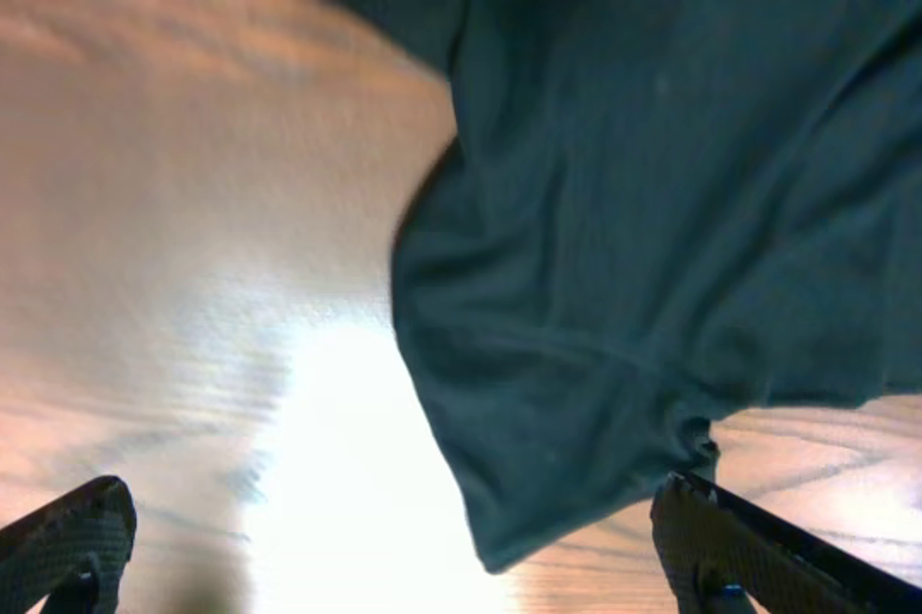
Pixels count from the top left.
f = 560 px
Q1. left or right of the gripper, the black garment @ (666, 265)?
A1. right

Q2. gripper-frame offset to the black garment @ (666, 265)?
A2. 14.6 cm to the right / 3.8 cm down / 20.6 cm forward

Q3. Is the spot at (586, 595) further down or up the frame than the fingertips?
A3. down

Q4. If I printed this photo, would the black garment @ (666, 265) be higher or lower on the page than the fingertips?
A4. higher

